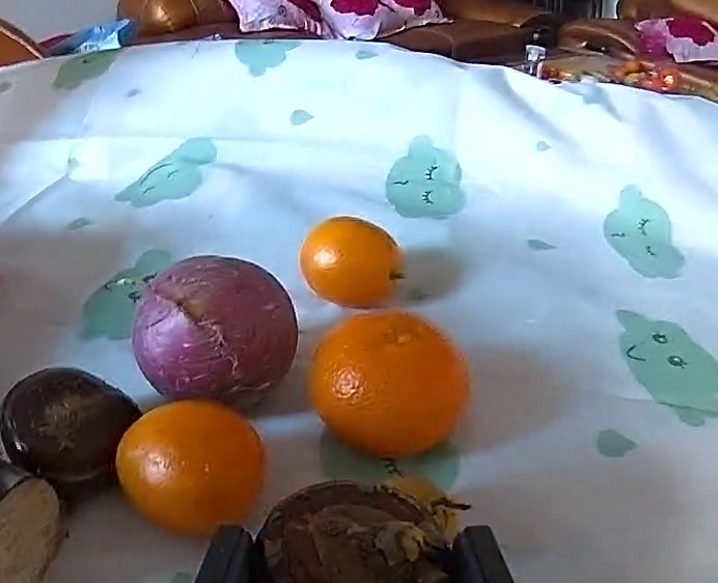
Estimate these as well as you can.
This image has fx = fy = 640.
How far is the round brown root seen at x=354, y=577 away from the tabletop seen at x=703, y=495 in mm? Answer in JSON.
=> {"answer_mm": 132}
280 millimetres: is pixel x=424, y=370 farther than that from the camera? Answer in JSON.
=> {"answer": false}
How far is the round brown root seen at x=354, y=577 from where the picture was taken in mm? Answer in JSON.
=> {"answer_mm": 101}
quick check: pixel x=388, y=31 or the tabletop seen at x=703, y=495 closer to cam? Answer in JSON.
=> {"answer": "tabletop seen at x=703, y=495"}
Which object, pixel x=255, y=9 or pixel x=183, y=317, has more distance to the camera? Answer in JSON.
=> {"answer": "pixel x=255, y=9"}
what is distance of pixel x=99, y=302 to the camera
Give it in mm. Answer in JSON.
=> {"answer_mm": 255}
